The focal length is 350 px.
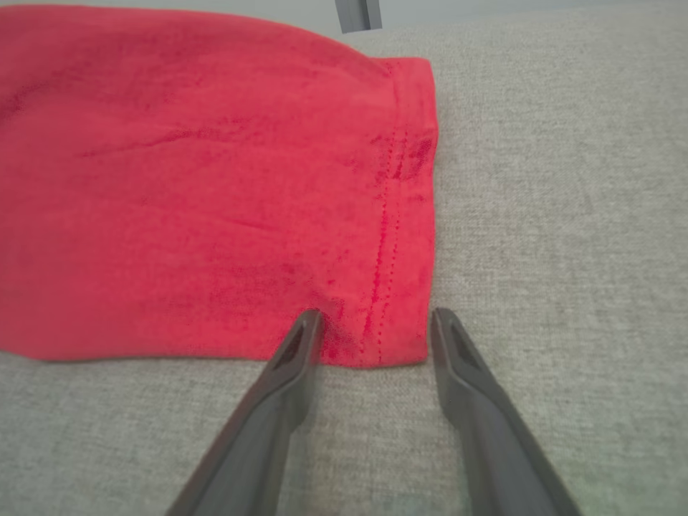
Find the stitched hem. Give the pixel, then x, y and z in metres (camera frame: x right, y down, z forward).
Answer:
(405, 214), at (0.020, -0.014, 0.119)

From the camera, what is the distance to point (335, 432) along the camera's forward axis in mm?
85

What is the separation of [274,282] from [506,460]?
0.261ft

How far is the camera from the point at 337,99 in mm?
143

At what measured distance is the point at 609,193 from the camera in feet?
0.361

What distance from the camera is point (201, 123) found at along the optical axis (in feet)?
0.453

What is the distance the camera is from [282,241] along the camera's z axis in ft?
0.387

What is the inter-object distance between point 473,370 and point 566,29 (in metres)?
0.226

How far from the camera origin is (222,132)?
137 mm

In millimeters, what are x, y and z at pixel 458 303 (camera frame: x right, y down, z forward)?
(32, 13, 98)

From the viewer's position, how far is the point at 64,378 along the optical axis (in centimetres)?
11.8

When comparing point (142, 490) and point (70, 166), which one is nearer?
point (142, 490)

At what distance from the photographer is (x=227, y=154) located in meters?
0.133

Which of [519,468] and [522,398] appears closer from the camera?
[519,468]

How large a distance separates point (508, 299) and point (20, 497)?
0.149 metres

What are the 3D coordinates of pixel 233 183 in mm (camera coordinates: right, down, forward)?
(-38, -25, 128)

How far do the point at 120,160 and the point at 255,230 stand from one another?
5.9 cm

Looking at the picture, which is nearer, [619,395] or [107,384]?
[619,395]
